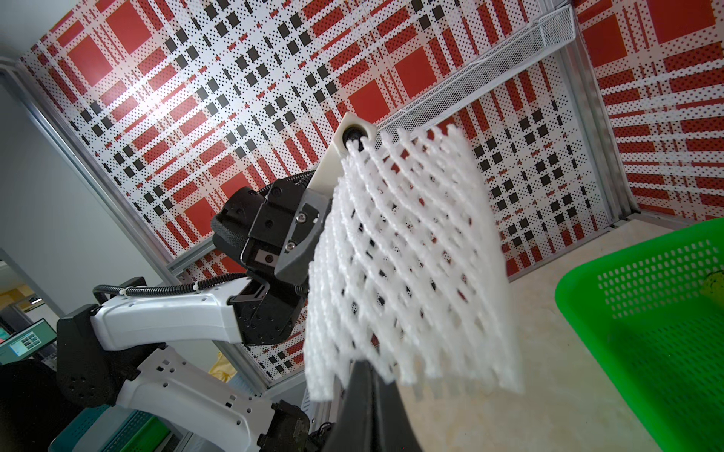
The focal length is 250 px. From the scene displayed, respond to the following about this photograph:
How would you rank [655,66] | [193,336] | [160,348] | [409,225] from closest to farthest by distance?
[409,225], [193,336], [160,348], [655,66]

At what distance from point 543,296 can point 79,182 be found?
1082 millimetres

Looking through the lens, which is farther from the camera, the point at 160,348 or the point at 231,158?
the point at 231,158

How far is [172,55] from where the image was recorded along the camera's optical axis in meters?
0.54

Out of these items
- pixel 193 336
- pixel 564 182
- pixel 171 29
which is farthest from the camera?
pixel 564 182

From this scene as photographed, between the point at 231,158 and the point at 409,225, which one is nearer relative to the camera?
the point at 409,225

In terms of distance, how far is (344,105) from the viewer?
1.837 feet

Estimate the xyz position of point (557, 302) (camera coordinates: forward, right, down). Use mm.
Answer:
(358, 273, 106)

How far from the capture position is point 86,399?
1.001 feet

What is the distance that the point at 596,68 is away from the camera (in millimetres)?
504

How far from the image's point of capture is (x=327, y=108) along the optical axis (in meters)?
0.56

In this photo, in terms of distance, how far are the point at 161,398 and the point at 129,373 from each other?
0.05 metres

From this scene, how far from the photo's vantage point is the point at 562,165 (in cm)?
59.0

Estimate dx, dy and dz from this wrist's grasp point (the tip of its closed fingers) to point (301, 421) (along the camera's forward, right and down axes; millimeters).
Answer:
(302, -100, 241)

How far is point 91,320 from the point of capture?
0.956ft

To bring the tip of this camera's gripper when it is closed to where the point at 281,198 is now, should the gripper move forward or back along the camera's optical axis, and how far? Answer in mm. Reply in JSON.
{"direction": "forward", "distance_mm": 101}

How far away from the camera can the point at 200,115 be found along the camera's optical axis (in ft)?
1.87

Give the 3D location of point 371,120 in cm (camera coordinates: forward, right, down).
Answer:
(56.6, 1.7, -21.2)

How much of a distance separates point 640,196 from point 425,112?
0.51 metres

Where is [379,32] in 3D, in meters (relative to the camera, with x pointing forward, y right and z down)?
(0.524, 0.031, -0.365)

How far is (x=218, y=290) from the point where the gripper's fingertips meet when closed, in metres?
0.27

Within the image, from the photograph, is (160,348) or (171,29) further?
(171,29)

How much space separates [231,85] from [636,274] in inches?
30.91

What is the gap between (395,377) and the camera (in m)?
0.08

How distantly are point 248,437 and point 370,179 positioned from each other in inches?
16.29

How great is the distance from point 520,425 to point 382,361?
407 millimetres

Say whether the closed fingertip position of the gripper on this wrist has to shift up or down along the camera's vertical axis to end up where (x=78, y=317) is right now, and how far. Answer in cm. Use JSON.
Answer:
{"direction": "down", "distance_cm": 4.8}
